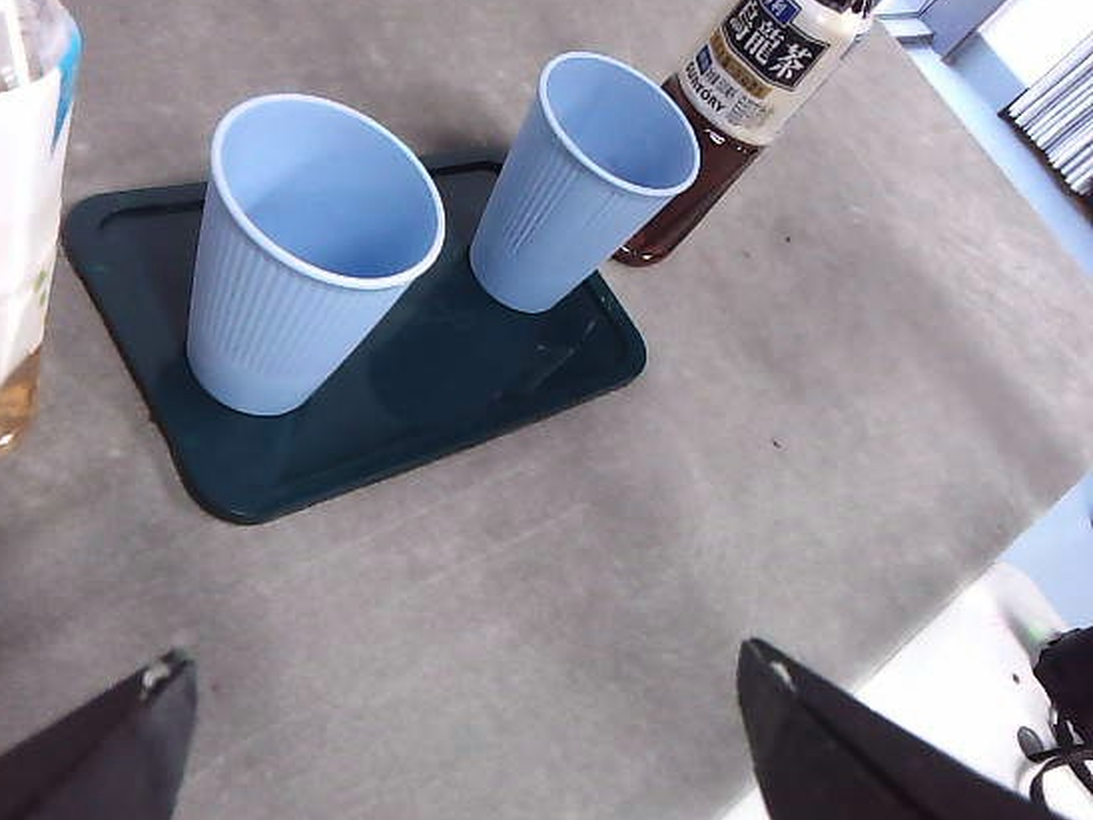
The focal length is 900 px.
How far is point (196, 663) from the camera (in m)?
0.33
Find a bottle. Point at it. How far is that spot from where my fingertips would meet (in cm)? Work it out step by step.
Where the fingertips would meet: at (477, 671), depth ≈ 12.3 cm
Bottle: at (794, 24), depth ≈ 40.0 cm
Ahead = object depth − fingertip depth = 40.0 − 12.3 = 27.7 cm
Right of the fingertips ≈ 14.2 cm
Down from the fingertips ≈ -21.8 cm
Total distance = √(ahead² + right² + down²) = √(27.7² + 14.2² + (-21.8)²) = 38.0 cm
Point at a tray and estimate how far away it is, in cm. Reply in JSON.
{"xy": [457, 372], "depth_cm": 44.4}
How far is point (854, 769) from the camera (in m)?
0.09
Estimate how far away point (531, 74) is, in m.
0.60
